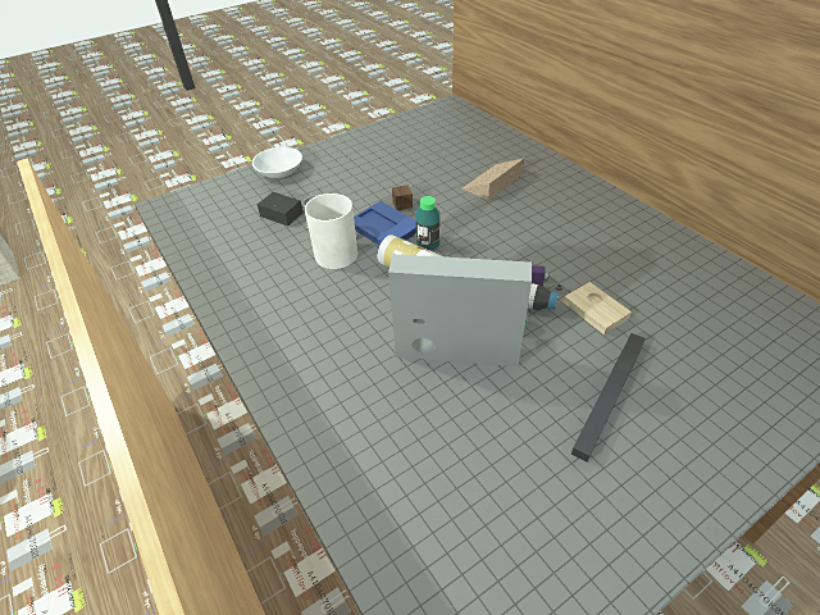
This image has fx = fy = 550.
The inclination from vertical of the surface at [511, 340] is 0 degrees.
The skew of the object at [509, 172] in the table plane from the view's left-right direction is 48 degrees.
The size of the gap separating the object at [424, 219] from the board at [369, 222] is 15 millimeters.
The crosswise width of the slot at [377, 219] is 39 millimeters.
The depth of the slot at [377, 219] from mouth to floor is 6 millimeters.
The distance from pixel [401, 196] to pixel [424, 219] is 157 millimeters.
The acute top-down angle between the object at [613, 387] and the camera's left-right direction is 57 degrees.
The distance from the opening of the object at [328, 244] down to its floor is 117 millimeters.
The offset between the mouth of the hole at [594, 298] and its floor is 8 millimeters.
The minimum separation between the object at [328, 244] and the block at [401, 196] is 126 millimeters.
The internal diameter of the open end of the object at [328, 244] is 86 millimeters.
